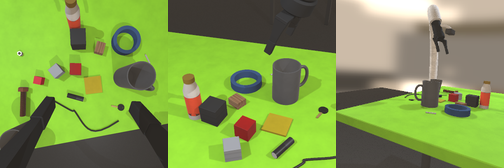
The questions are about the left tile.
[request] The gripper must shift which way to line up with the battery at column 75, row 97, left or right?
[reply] left
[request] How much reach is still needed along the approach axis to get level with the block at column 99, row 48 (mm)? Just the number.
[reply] 277
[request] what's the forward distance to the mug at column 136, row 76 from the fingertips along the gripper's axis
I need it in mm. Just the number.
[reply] 236
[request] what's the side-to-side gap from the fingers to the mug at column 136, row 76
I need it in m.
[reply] 0.180 right
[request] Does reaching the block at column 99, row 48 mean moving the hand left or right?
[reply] right
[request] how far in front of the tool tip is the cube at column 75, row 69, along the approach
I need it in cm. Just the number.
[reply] 22.8
